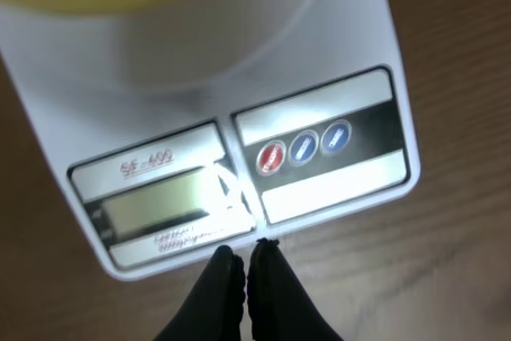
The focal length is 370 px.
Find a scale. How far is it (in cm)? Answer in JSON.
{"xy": [237, 156], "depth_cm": 15.6}
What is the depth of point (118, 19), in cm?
13.3
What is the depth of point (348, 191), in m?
0.164
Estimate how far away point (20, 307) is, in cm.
18.8
